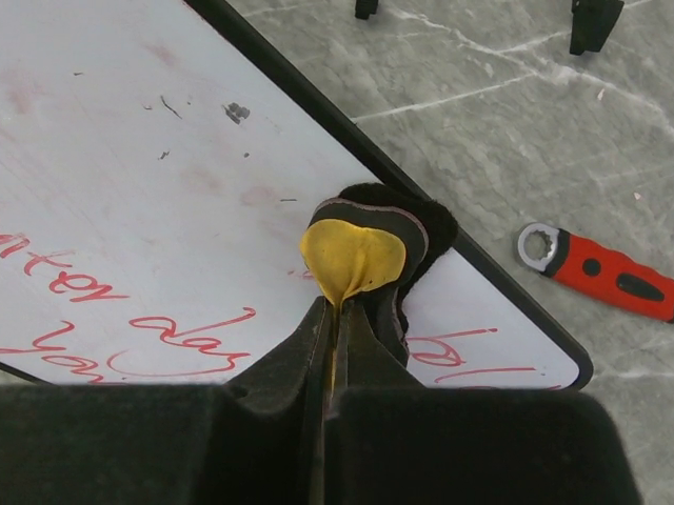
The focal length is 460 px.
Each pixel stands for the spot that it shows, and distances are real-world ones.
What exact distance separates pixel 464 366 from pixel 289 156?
0.389 ft

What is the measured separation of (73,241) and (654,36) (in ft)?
1.258

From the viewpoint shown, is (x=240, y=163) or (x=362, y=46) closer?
(x=240, y=163)

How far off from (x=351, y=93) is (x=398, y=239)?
18.6 centimetres

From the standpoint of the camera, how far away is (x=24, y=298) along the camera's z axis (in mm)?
195

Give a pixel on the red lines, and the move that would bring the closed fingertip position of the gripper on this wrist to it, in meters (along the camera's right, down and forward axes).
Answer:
(175, 334), offset (-0.070, 0.017, 0.050)

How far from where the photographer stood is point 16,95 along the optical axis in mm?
136

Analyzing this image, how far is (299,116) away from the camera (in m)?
0.130

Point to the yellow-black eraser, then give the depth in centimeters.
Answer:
(367, 254), 13.1 centimeters

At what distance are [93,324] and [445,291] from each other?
15.0 centimetres

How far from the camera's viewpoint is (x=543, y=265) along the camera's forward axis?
0.302m

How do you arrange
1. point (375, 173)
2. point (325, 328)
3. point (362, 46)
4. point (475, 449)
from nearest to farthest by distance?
point (475, 449) → point (325, 328) → point (375, 173) → point (362, 46)

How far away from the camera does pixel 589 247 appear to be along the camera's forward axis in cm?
30.2

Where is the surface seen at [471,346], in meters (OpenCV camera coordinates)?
(0.055, 0.039, 0.185)

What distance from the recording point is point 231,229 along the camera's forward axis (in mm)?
161

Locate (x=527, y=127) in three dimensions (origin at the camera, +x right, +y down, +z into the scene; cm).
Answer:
(13.0, -8.5, 30.5)

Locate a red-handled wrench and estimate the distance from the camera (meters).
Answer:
[613, 276], 0.303 meters

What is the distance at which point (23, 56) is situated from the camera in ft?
0.419

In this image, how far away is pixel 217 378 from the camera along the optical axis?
8.48 inches

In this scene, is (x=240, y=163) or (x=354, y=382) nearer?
(x=354, y=382)
